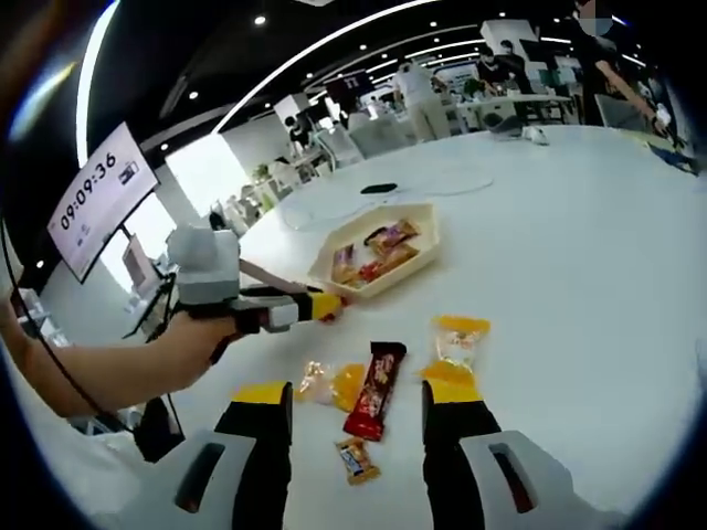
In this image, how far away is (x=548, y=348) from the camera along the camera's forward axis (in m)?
0.144

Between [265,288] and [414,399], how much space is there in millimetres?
198

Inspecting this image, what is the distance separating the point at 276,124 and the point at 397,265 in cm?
634.6

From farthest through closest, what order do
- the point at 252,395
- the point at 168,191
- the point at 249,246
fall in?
the point at 168,191
the point at 249,246
the point at 252,395

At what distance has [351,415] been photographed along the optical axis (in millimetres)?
177

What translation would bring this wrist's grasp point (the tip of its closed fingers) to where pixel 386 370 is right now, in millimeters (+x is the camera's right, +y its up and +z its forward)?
(14, -31, 68)

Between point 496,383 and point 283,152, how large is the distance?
20.127 feet

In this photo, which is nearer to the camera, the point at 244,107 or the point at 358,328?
the point at 358,328

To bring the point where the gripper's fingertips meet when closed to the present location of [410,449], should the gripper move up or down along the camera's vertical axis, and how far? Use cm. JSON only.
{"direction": "down", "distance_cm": 8.2}

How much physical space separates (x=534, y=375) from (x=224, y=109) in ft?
18.272

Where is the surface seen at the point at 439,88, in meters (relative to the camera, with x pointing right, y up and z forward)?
(0.823, 1.868, 1.711)

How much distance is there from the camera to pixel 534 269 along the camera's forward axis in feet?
0.684

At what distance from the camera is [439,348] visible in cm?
18.5

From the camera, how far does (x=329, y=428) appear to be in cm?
18.1

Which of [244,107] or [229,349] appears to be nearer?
[229,349]

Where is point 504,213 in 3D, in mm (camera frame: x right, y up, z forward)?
(227, 93, 303)

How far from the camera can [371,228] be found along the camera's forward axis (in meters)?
0.424

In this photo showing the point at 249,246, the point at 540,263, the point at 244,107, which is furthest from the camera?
the point at 244,107

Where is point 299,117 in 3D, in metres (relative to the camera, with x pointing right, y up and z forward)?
(-0.999, 2.699, 3.309)

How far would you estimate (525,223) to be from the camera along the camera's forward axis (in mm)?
266

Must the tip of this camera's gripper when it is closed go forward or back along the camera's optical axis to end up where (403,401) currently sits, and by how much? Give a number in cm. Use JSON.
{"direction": "forward", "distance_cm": 4.9}

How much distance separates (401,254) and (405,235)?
0.052 meters

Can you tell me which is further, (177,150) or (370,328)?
(177,150)

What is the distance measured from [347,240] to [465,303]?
0.839ft

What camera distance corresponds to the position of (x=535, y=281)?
0.651 feet

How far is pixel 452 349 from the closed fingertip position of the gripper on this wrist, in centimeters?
8.4

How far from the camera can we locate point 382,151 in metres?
1.760
